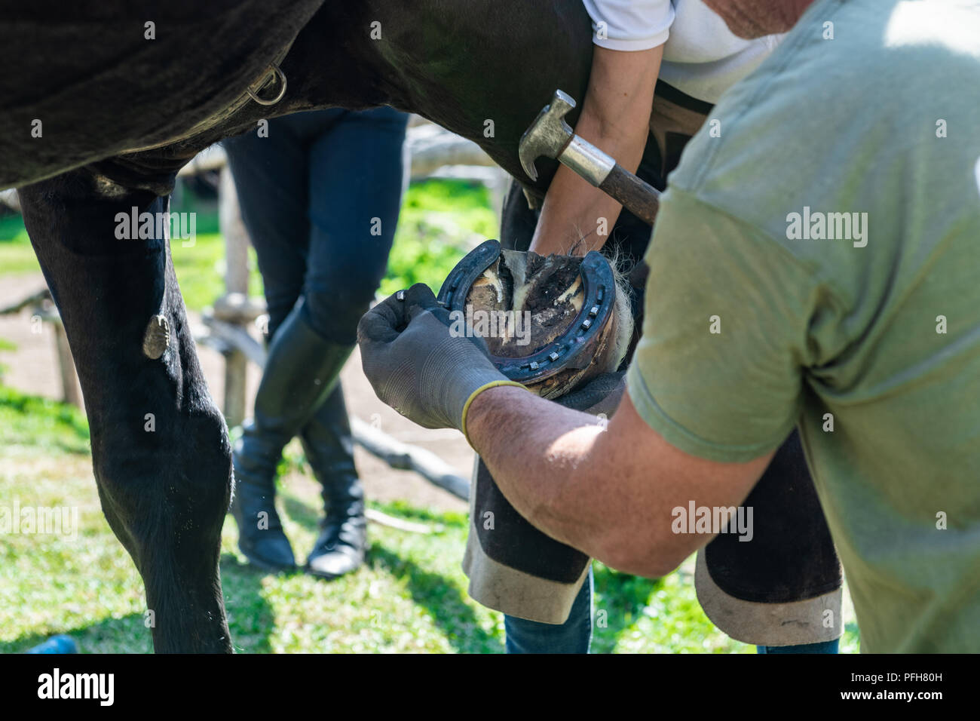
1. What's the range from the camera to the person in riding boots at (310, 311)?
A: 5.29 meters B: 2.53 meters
B
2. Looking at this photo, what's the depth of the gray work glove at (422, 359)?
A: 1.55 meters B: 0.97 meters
A
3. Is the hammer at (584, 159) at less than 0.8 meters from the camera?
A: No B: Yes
A
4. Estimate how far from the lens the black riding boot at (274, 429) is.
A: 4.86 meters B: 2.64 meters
B
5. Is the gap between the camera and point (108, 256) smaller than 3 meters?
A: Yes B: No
A
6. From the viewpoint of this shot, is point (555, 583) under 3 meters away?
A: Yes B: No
A
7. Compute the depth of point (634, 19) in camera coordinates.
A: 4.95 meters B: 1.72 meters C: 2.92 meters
B
